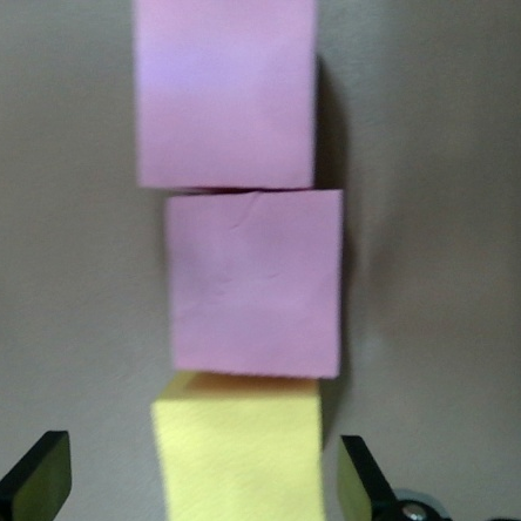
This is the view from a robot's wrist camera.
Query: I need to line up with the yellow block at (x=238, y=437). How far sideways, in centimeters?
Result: right: 1.2 centimeters
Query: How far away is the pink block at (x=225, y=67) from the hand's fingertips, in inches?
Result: 5.3 inches
